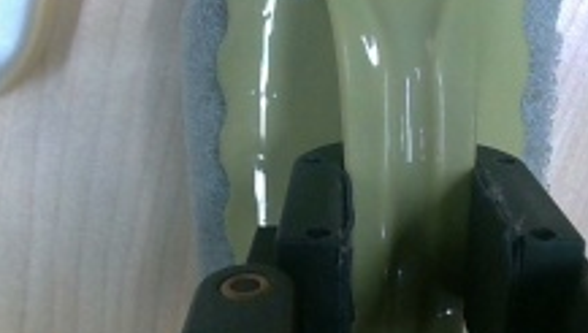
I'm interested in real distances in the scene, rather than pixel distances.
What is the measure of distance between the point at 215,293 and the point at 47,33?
0.12 m

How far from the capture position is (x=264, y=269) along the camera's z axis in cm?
7.7

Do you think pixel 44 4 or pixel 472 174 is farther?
pixel 44 4

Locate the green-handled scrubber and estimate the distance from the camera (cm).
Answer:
(378, 109), 9.1 cm

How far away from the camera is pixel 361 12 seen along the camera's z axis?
0.09m

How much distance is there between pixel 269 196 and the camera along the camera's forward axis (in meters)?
0.12

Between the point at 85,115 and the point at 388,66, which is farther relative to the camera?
the point at 85,115

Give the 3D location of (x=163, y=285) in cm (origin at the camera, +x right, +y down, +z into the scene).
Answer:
(-3.8, 3.6, 17.9)

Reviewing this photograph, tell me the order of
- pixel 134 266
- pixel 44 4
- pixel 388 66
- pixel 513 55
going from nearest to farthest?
pixel 388 66, pixel 513 55, pixel 44 4, pixel 134 266

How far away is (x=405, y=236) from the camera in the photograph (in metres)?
0.09

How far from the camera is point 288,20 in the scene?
10.8cm

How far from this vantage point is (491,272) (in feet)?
0.27

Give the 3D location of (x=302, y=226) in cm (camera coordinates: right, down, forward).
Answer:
(0.1, 0.8, 8.0)

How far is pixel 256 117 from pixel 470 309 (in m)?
0.05

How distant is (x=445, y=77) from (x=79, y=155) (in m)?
0.12

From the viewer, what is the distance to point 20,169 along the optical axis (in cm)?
17.3

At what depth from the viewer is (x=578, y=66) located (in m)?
0.16

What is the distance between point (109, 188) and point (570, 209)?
5.29 inches
